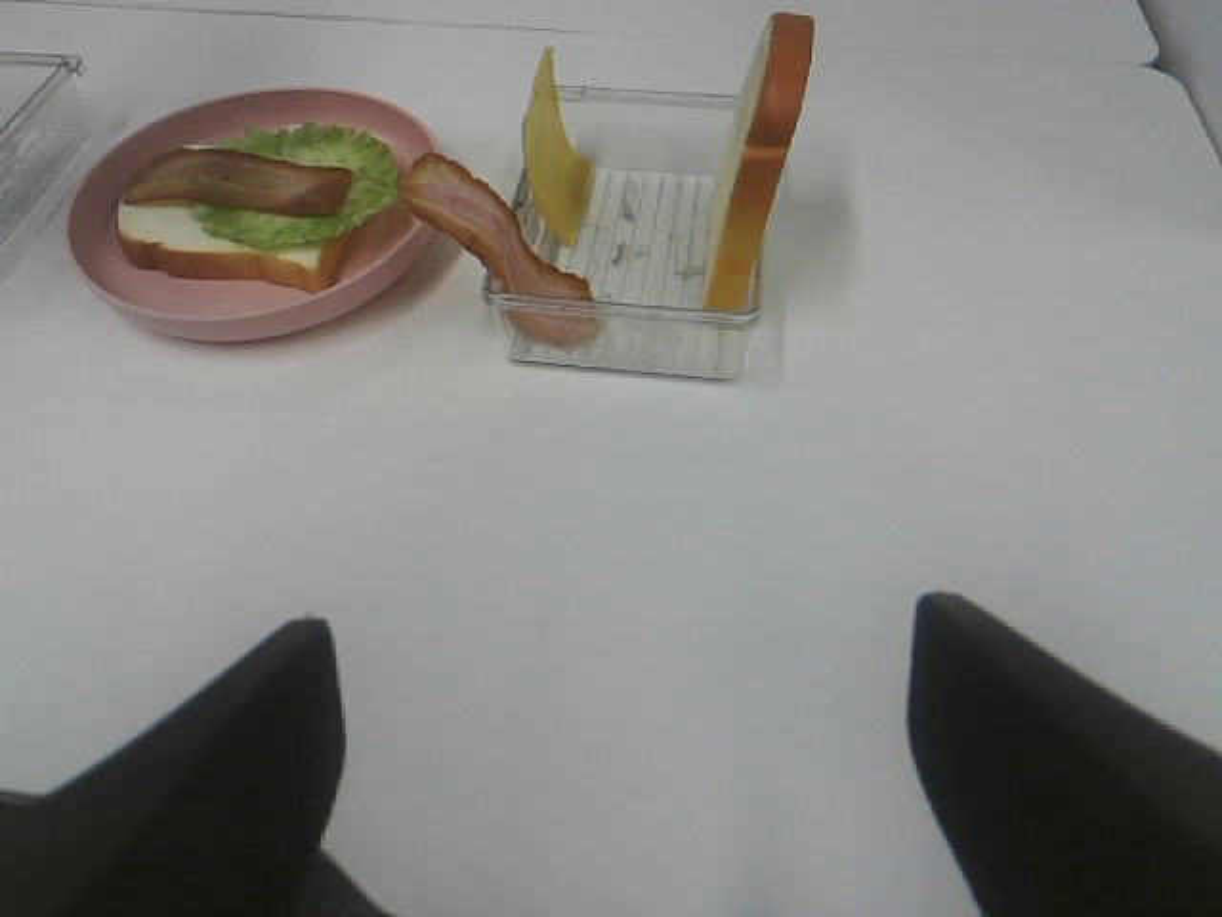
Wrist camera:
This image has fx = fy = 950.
For someone standing behind the camera and looking the same way, is the bacon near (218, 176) to their right or left?
A) right
B) left
B)
Poking the bacon so it moves toward the image's vertical centre line: right or left side?
A) left
B) right
A)
